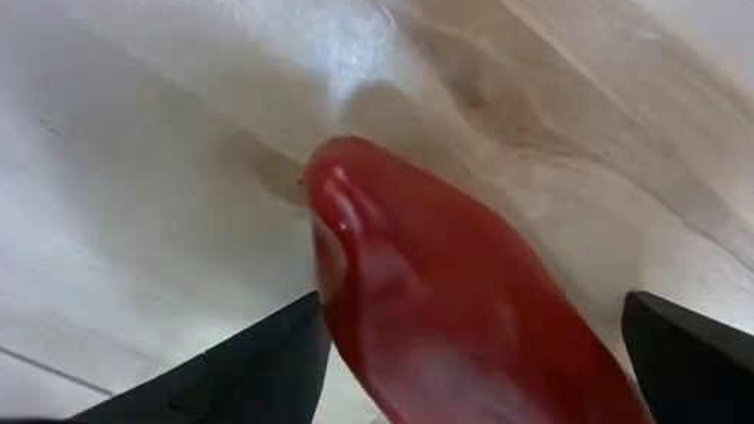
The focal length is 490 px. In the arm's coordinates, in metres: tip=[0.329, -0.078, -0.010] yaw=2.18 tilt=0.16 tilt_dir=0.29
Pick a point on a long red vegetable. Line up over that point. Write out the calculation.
Long red vegetable: at (487, 372)
Going straight down, the gripper lands at: (490, 317)
Gap right in the picture: about -0.001 m
Gap up in the picture: about 0.000 m
Picture right, in the arm's axes = (cos(yaw), sin(yaw)) = (cos(2.18), sin(2.18)) = (-0.572, 0.820)
Picture up, in the arm's axes = (-sin(yaw), cos(yaw)) = (-0.820, -0.572)
Move = gap right * picture right + gap up * picture up = -0.001 * (-0.572, 0.820) + 0.000 * (-0.820, -0.572) = (0.001, -0.001) m
Target = tip + move = (0.329, -0.078) + (0.001, -0.001) = (0.330, -0.079) m
Distance to move = sqrt(0.001^2 + (-0.001)^2) = 0.001 m
Lined up before the move (within 0.02 m)? 0.001 < 0.02, so yes
